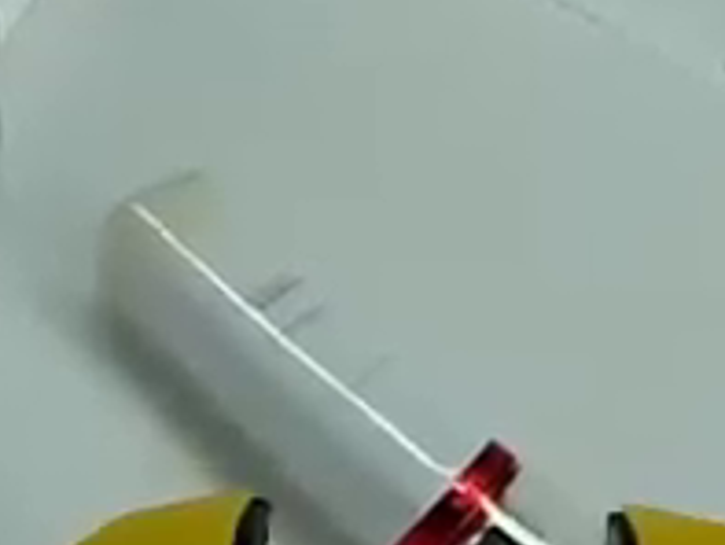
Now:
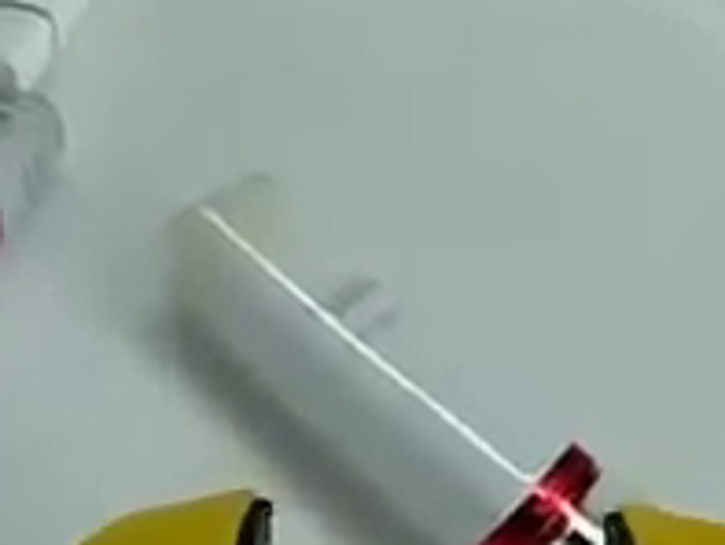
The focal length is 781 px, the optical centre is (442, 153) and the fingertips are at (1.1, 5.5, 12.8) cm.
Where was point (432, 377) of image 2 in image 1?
[353, 372]
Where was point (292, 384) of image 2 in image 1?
[220, 379]
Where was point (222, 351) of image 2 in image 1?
[152, 345]
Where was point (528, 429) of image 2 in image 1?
[450, 425]
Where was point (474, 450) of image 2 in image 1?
[395, 445]
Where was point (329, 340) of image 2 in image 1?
[256, 336]
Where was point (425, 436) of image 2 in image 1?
[348, 431]
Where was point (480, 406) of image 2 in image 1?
[402, 402]
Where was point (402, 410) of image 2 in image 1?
[327, 406]
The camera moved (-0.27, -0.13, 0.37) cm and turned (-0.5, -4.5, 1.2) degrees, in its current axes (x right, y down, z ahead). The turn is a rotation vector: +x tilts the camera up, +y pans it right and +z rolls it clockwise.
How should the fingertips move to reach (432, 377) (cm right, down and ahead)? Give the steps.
In image 1: (353, 372)
Lens distortion: too large to triangulate
Estimated depth ≈ 18.8 cm
Right of the camera = (x - centre x) * depth / focal length = (432 - 442) * 18.8 / 781 = -0.2 cm
Down from the camera = (y - centre y) * depth / focal length = (377 - 153) * 18.8 / 781 = 5.4 cm
Offset = (right, down, depth) - fingertips = (-0.2, 5.4, 18.8) - (1.1, 5.5, 12.8) = (-1.3, -0.1, 6.0) cm
Between the fingers? no
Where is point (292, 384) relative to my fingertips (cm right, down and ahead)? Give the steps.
In image 1: (220, 379)
Lens distortion: too large to triangulate
Estimated depth ≈ 19.6 cm
Right of the camera ≈ -3.9 cm
Down from the camera ≈ 6.1 cm
Offset = (right, down, depth) - fingertips = (-3.9, 6.1, 19.6) - (1.1, 5.5, 12.8) = (-5.0, 0.6, 6.8) cm
Between the fingers? no
